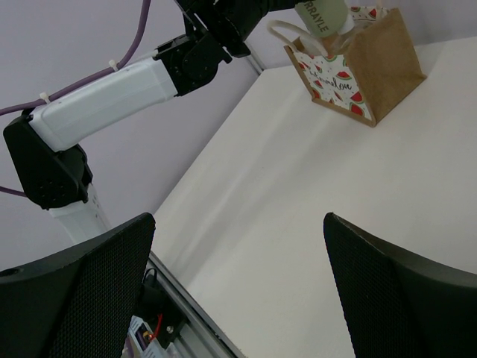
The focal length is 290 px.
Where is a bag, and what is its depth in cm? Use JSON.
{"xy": [361, 82], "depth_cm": 51.6}
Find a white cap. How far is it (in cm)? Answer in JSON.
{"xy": [348, 25], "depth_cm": 50.0}
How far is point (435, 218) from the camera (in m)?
0.397
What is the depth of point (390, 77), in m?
0.529
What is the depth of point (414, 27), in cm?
61.4
